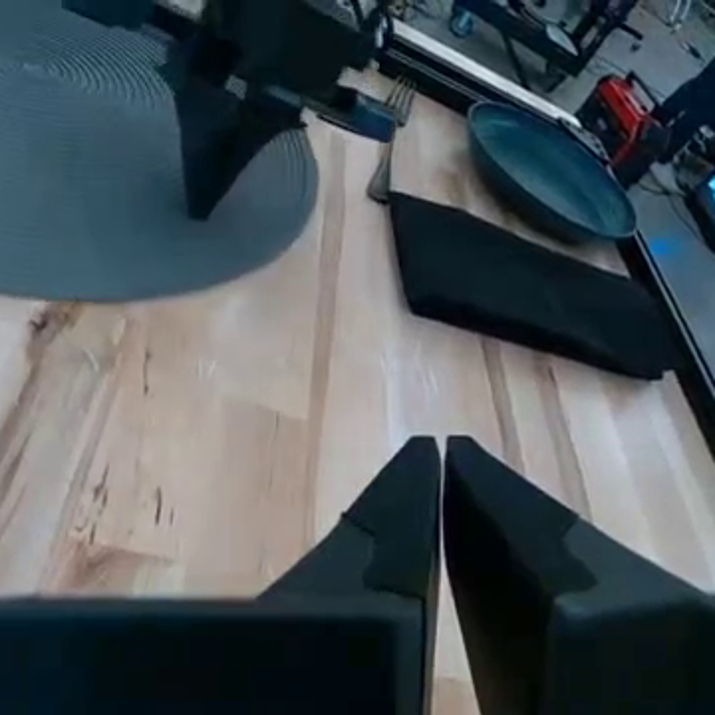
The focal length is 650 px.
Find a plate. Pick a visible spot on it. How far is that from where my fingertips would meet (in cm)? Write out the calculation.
Where the fingertips would meet: pixel (437, 467), depth ≈ 10.9 cm
Plate: pixel (549, 175), depth ≈ 65.3 cm
Ahead = object depth - fingertip depth = 65.3 - 10.9 = 54.4 cm
Right of the fingertips ≈ 16.7 cm
Down from the fingertips ≈ -20.3 cm
Distance = √(ahead² + right² + down²) = √(54.4² + 16.7² + (-20.3)²) = 60.4 cm
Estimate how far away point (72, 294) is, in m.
0.30
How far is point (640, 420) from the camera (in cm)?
45.2
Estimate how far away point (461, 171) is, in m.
0.58
